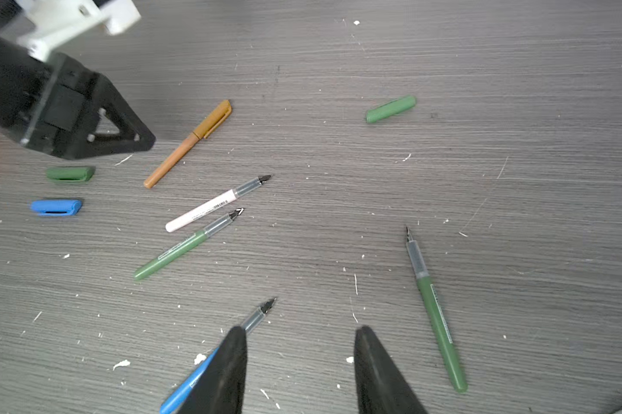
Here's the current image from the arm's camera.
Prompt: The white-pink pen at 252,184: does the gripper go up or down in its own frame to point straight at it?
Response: Down.

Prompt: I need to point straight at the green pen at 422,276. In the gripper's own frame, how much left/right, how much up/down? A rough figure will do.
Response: Right by 11cm, then down by 10cm.

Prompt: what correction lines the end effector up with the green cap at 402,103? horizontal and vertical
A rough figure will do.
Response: Right by 12cm, then up by 1cm.

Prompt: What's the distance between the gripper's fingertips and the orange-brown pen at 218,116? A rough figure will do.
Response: 31cm.

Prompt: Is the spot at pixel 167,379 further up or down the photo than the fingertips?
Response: Down.

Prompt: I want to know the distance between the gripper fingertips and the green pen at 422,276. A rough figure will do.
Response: 20cm.

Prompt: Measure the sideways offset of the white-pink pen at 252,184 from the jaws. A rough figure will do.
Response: Left by 5cm.

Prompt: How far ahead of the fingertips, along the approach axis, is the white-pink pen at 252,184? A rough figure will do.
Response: 22cm.

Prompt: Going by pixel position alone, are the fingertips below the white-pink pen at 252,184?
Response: Yes.

